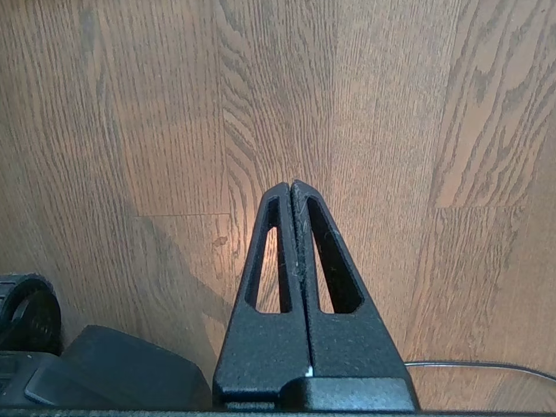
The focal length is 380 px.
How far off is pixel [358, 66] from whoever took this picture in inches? roughly 16.0 inches
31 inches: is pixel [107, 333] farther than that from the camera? nope
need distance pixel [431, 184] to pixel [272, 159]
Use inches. roughly 7.7 inches
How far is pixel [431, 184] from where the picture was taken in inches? roughly 18.1 inches
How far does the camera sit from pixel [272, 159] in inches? roughly 17.5 inches
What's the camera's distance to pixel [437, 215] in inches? roughly 18.7 inches
